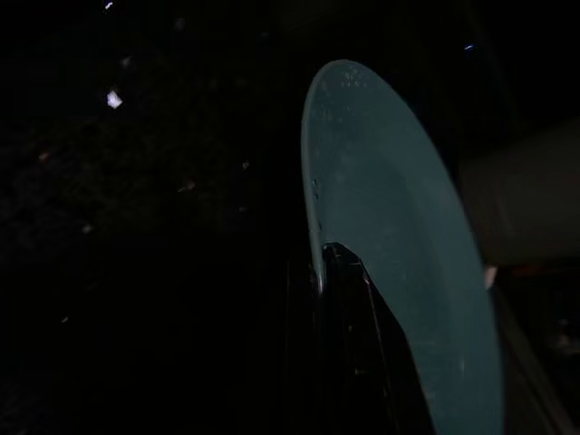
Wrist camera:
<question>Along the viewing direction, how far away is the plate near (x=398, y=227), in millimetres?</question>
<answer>196</answer>
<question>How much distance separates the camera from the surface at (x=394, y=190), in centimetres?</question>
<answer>20.2</answer>
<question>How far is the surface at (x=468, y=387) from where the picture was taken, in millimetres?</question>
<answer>184</answer>
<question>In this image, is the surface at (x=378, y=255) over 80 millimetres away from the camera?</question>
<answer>Yes.</answer>
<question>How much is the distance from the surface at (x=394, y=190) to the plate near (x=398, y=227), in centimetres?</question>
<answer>2.1</answer>
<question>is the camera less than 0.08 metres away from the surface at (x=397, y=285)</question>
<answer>No.</answer>
